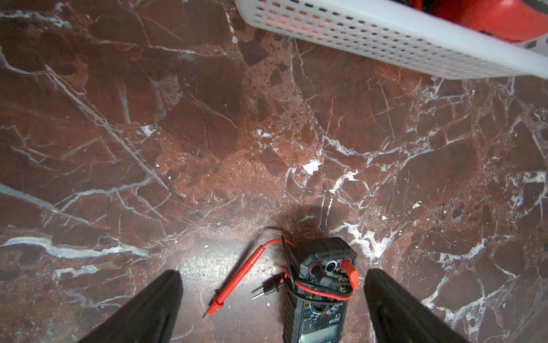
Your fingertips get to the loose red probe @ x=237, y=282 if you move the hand 0.037 metres to the left, 0.100 metres down and 0.067 metres forward.
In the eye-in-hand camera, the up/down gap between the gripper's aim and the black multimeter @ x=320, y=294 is 0.081 metres down.
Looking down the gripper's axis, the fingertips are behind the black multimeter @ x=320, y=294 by 0.044 metres.
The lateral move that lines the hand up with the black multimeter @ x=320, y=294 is 0.043 metres to the right.
